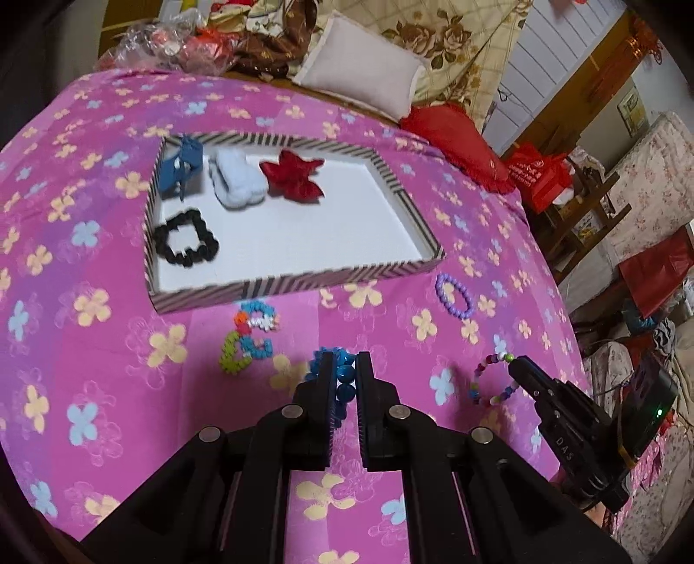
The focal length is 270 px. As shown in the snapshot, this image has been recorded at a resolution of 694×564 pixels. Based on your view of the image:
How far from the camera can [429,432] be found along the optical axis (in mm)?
68

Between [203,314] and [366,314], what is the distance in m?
0.158

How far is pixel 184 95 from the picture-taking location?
350 mm

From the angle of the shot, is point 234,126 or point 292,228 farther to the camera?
point 234,126

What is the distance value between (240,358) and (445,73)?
1118 mm

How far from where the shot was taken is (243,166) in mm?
251

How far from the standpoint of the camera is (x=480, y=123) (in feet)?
2.714

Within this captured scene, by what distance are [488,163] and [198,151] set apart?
769 millimetres

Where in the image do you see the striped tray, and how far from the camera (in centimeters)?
[303, 282], 23.5 centimeters

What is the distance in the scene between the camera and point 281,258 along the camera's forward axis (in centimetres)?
26.2

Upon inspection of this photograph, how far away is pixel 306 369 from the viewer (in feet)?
0.716

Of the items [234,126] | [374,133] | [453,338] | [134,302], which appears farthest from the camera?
[374,133]

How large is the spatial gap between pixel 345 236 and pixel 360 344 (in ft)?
0.441

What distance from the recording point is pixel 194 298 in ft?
0.601

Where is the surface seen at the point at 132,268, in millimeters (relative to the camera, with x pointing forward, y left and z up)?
(188, 199, 21)

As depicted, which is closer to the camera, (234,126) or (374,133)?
(234,126)

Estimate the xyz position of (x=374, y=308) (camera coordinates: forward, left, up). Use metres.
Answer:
(0.282, -0.029, -0.018)

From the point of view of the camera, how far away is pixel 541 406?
6.06 inches
